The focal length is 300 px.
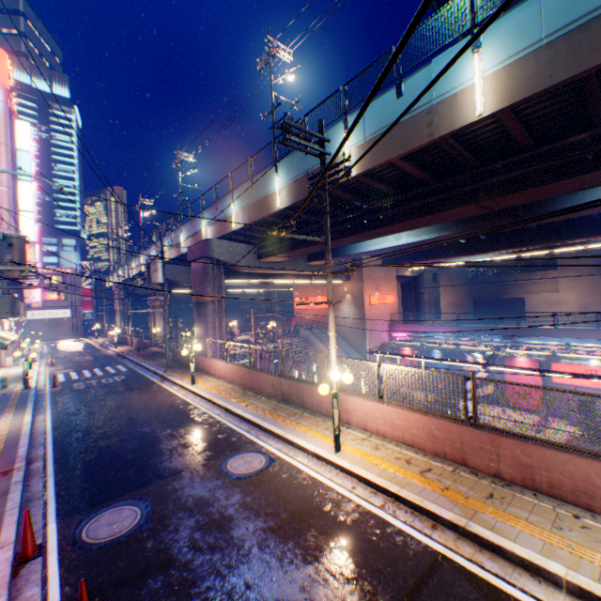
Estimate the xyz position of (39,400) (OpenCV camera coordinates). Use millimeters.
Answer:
(-13577, 5211, 15656)

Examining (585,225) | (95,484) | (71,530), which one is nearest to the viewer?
(71,530)

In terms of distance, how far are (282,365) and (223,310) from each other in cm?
1145

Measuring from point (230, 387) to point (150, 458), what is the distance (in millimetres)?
6673

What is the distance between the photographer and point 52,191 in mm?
75688

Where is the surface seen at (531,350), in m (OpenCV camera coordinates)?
(12.67, 2.76, 16.52)

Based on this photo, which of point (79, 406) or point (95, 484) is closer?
point (95, 484)

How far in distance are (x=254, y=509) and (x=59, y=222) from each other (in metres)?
95.5

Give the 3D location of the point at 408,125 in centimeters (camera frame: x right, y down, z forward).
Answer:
(381, -615, 1055)

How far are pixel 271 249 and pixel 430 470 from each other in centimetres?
1808

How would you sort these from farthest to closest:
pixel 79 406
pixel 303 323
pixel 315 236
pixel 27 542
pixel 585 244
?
pixel 303 323, pixel 585 244, pixel 315 236, pixel 79 406, pixel 27 542

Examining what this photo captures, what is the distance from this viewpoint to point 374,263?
112 ft

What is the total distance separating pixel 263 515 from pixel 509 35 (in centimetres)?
1353

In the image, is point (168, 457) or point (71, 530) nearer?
point (71, 530)

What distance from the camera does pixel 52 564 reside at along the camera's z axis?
5316 mm

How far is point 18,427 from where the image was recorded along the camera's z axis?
1142 cm

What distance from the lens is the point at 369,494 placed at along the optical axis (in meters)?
6.76

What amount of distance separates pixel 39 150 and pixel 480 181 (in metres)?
101

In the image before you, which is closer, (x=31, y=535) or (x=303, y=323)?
(x=31, y=535)

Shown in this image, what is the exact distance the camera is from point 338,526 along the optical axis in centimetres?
588

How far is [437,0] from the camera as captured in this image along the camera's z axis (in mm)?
21141

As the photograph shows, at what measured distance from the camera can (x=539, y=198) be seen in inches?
471

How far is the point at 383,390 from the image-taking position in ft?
29.3
